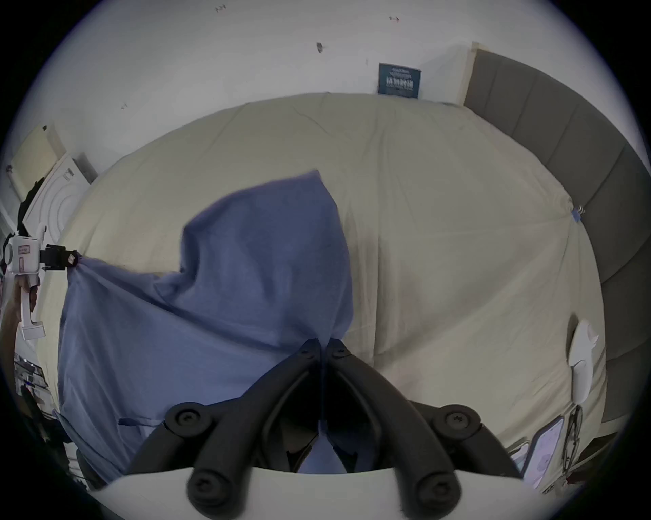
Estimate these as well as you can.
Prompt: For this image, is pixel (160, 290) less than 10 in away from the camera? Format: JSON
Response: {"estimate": true}

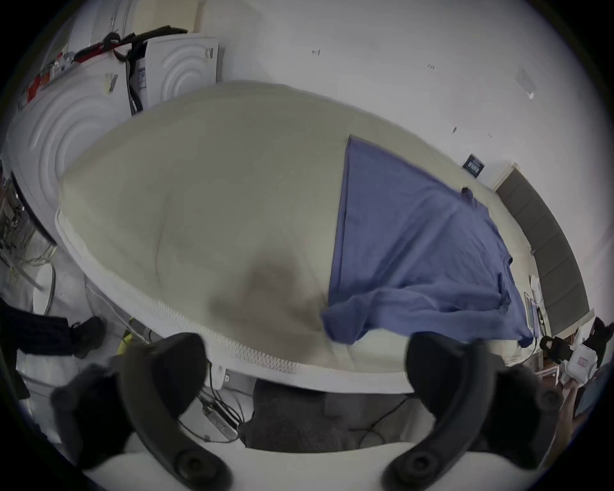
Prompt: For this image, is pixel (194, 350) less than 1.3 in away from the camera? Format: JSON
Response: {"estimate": false}

